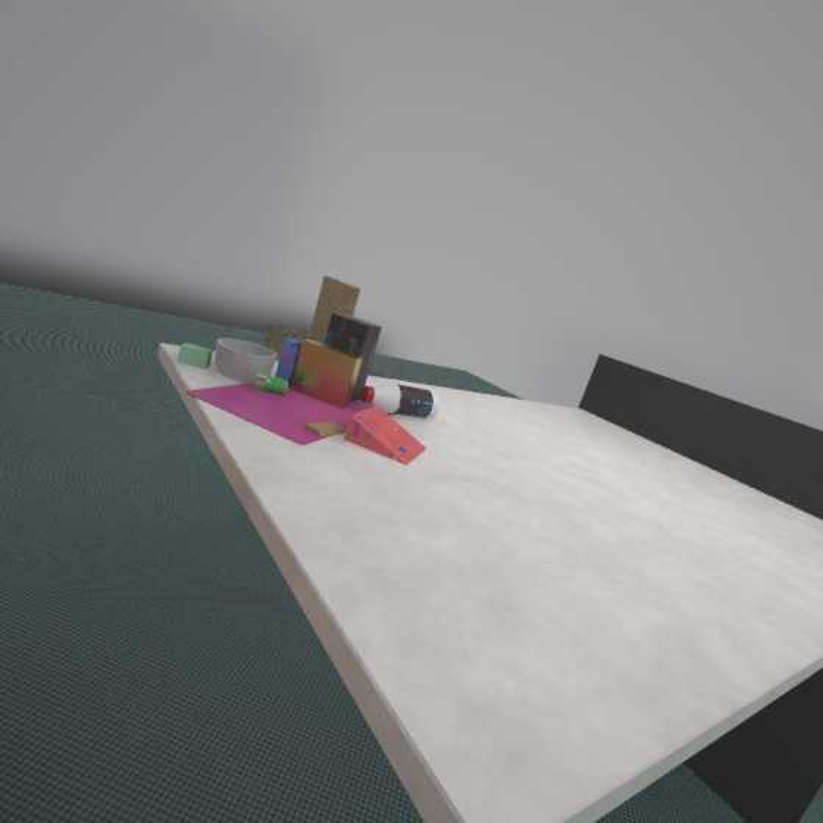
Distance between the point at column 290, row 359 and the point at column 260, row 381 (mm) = 82
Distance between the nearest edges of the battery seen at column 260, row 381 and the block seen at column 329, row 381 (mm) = 34
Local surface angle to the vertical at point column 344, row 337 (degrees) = 0
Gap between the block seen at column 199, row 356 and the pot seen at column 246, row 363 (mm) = 8
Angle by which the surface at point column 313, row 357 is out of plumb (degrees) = 0
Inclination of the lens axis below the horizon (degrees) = 14
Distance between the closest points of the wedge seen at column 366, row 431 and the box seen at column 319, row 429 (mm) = 8
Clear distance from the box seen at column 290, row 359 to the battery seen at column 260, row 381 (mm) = 41
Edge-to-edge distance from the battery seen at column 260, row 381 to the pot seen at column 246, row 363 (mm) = 10
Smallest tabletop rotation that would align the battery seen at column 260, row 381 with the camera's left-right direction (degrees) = 4
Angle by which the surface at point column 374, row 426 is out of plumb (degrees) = 70
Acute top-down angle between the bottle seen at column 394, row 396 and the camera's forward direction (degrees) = 58
